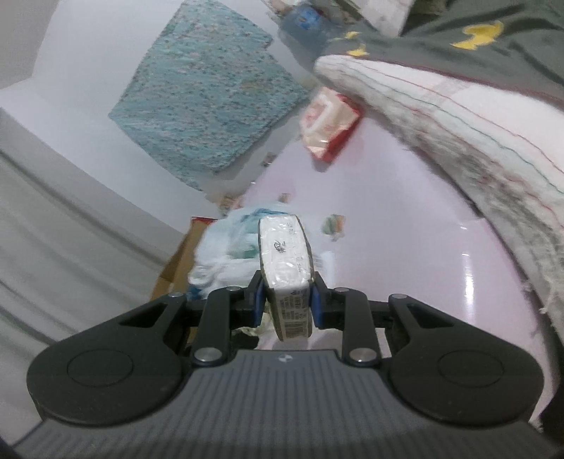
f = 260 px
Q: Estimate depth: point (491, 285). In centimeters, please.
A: I'd estimate 13.8 cm.
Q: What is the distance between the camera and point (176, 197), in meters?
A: Maybe 2.085 m.
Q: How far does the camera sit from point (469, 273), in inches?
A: It's about 6.3 in away.
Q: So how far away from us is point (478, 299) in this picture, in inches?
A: 5.6 in or so.
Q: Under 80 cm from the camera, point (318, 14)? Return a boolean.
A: False
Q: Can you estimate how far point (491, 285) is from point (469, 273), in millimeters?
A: 23 mm or so.
